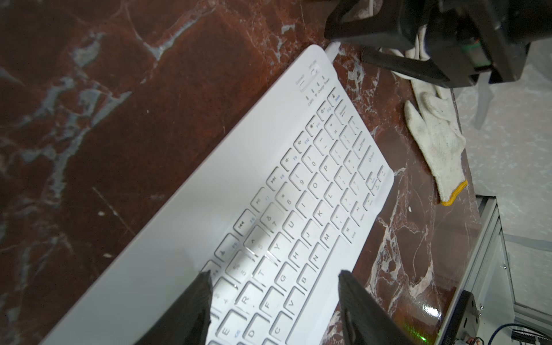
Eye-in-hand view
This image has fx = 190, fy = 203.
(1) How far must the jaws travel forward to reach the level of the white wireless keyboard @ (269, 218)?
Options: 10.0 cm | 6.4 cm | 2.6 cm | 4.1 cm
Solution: 4.1 cm
